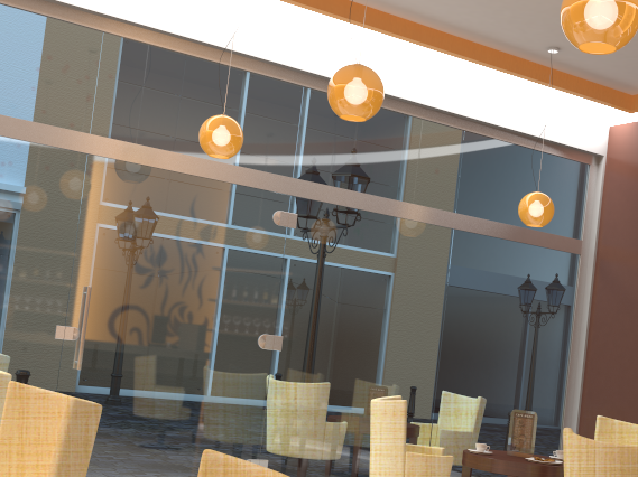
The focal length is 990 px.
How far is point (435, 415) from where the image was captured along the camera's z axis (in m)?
8.70

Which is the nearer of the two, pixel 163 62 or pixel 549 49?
pixel 163 62

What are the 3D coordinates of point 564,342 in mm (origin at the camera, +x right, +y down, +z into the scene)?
(2378, 1001, 9451)

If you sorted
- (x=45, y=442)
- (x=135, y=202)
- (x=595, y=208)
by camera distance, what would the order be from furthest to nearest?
1. (x=595, y=208)
2. (x=135, y=202)
3. (x=45, y=442)

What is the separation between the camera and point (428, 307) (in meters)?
8.72

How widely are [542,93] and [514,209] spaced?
1.10 metres

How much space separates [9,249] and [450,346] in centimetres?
383

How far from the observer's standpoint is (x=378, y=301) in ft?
27.8

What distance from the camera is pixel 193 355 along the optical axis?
7673mm

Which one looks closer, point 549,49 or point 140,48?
point 140,48

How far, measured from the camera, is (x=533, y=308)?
928 cm

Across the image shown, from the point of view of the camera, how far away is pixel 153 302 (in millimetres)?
7544

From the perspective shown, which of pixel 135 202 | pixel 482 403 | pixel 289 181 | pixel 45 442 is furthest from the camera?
pixel 482 403

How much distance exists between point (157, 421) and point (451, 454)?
2758 millimetres

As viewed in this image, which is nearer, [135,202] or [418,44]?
[135,202]

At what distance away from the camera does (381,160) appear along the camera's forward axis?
8.55 m

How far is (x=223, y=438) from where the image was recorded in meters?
7.75

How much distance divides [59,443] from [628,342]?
669cm

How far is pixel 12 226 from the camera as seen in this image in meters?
7.10

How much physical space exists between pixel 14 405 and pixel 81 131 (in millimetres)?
3651

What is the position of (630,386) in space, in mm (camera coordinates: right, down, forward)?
(2861, 1359, 8882)

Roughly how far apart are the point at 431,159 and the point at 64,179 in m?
3.18

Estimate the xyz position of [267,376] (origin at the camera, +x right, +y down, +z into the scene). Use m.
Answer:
(-0.41, 1.11, 7.95)
